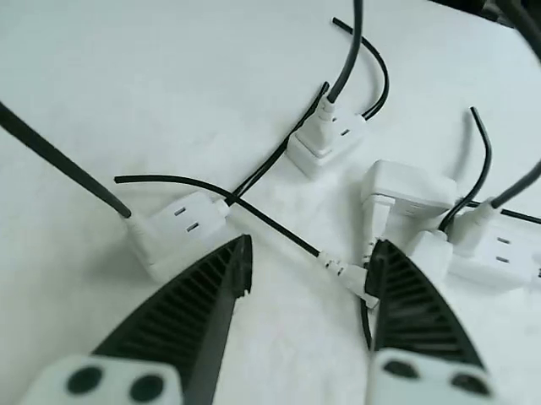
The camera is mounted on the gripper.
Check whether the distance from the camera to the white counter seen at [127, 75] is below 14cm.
Nope
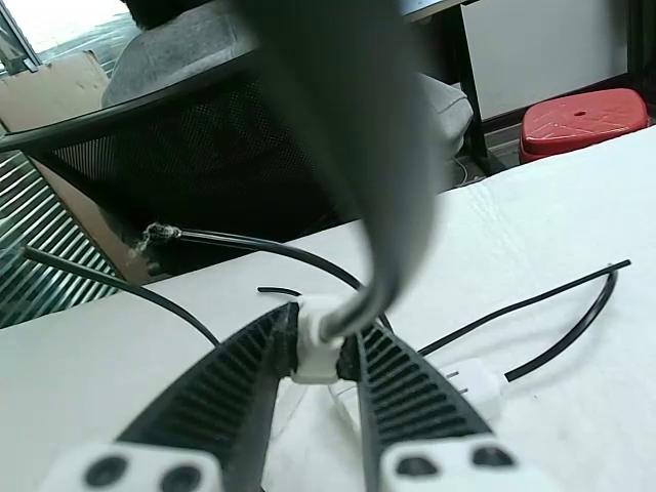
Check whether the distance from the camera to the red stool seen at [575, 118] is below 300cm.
Yep
